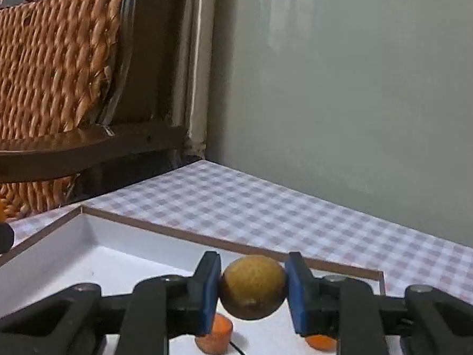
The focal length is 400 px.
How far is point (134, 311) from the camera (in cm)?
7.8
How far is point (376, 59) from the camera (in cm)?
57.4
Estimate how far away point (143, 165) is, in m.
0.700
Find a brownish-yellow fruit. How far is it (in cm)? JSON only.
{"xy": [252, 288], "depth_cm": 12.3}
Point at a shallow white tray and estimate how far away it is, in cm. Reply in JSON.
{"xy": [113, 251], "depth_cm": 41.0}
